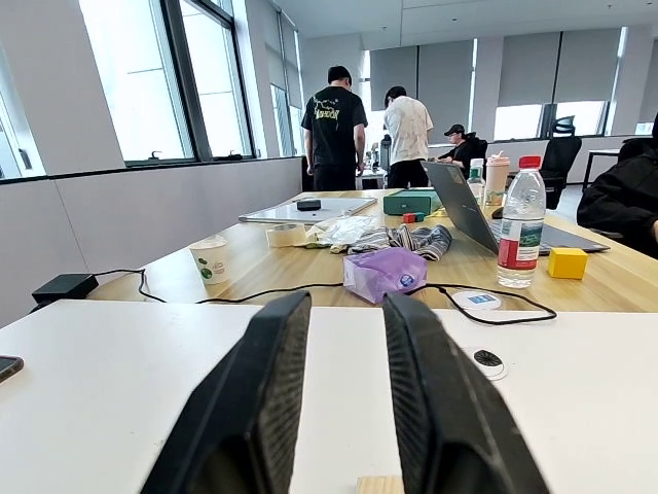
the spot at pixel column 468, row 201 or the spot at pixel column 568, row 451 in front:
the spot at pixel column 568, row 451
the spot at pixel column 262, row 281 distance to camera:
0.668 metres
greater camera distance (the spot at pixel column 443, row 164, the spot at pixel column 535, row 237):
the spot at pixel column 443, row 164
nearer to lens (the spot at pixel column 636, row 168 / the spot at pixel column 394, row 357):
the spot at pixel column 394, row 357
